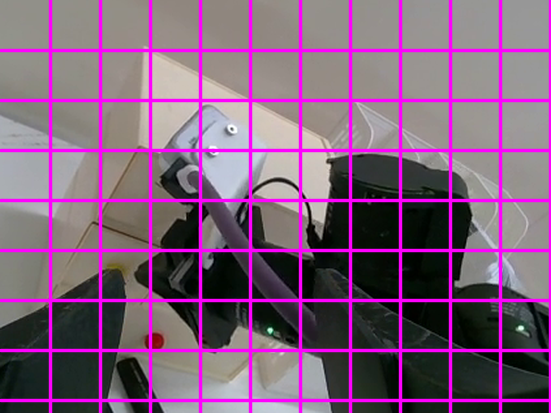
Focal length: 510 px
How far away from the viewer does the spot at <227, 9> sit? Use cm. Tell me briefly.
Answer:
That's 65.6 centimetres.
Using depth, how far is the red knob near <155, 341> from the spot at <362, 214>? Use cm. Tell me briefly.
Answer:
Around 31.5 centimetres.
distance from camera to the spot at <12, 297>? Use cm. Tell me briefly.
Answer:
The camera is 47.5 centimetres from the spot at <12, 297>.
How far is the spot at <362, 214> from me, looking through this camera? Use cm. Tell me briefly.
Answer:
I'd say 24.9 centimetres.
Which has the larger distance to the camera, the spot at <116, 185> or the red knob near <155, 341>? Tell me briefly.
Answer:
The red knob near <155, 341>, by depth.
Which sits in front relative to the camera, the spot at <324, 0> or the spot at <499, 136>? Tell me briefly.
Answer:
It's the spot at <324, 0>.
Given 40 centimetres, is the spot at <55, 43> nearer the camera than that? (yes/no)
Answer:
No
